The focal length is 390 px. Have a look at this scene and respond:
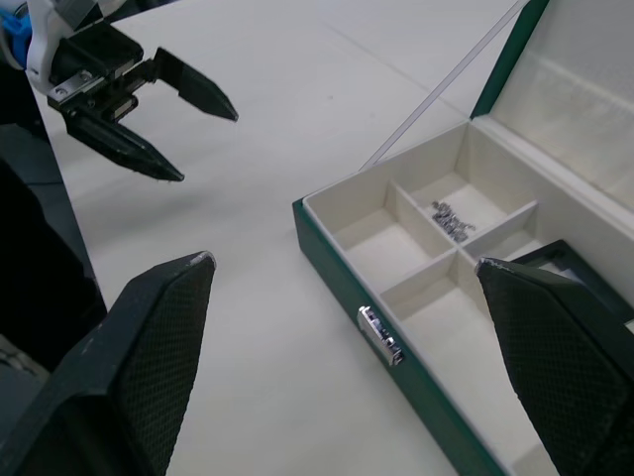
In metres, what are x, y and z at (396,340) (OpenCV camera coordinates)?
(0.044, 0.058, 0.214)

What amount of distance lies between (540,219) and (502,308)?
241 mm

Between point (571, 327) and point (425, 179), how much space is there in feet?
0.929

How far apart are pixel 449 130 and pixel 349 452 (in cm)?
24.4

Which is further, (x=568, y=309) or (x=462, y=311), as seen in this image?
(x=462, y=311)

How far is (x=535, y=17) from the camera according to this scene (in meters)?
0.274

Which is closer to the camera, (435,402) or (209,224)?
(435,402)

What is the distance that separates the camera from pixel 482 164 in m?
0.323

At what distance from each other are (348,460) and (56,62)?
1.022 ft

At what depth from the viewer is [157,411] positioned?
67 millimetres

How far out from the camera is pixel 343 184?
0.940 feet

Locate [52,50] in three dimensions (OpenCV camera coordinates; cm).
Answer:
(-17.1, -11.9, 24.7)

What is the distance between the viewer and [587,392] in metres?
0.064

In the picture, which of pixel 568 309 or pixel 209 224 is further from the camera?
pixel 209 224

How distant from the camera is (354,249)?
0.314 metres

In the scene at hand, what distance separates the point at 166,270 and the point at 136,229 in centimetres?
30.0

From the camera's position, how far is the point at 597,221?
25.6cm

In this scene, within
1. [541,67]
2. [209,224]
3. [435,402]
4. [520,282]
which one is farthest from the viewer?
[209,224]

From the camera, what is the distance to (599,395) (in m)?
0.062

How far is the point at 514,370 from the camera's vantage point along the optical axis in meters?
0.087

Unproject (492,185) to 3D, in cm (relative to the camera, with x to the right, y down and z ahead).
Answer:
(14.7, -4.1, 32.4)

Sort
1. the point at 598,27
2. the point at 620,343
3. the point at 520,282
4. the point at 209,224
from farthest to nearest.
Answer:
the point at 209,224 → the point at 598,27 → the point at 520,282 → the point at 620,343

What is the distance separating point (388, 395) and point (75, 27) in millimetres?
313
